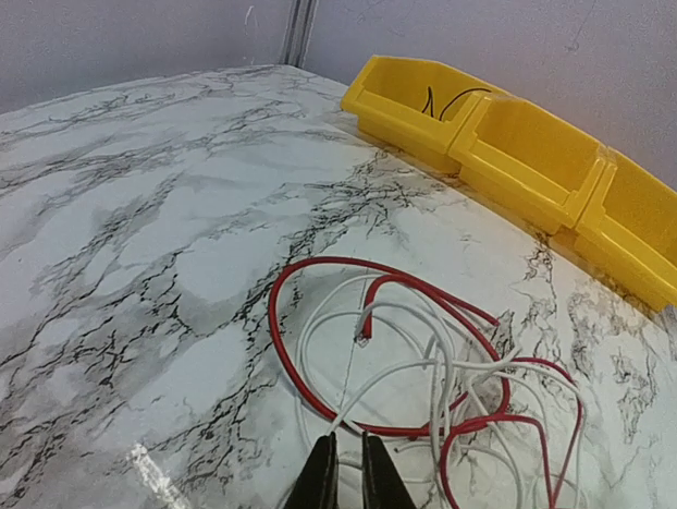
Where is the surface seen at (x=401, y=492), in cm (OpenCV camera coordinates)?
(1.3, 4.8, 6.3)

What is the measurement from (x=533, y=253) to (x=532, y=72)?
314 millimetres

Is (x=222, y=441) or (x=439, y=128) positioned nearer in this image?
(x=222, y=441)

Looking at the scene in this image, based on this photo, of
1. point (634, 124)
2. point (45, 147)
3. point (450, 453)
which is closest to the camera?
point (450, 453)

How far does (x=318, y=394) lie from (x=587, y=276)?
0.235m

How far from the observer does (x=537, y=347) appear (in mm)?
172

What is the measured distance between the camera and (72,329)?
0.405 feet

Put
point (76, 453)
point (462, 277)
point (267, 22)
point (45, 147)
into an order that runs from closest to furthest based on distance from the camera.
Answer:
point (76, 453) → point (462, 277) → point (45, 147) → point (267, 22)

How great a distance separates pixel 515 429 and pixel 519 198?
0.198 m

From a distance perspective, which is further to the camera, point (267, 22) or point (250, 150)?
point (267, 22)

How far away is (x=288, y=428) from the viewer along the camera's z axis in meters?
0.118

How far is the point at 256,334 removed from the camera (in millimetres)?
147

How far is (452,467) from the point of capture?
11.5 cm

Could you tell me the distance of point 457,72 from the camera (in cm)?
40.4

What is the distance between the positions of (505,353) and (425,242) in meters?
0.088

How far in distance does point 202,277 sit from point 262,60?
0.552 meters

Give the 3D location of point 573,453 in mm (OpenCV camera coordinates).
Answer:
(104, 88, 123)

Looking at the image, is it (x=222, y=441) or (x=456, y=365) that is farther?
(x=456, y=365)

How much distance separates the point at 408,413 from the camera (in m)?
0.131

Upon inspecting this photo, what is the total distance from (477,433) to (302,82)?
490 mm

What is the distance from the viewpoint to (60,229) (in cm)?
16.5

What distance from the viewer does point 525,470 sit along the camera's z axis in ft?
0.382

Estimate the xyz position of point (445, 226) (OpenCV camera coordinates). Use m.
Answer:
(0.075, -0.020, 0.248)
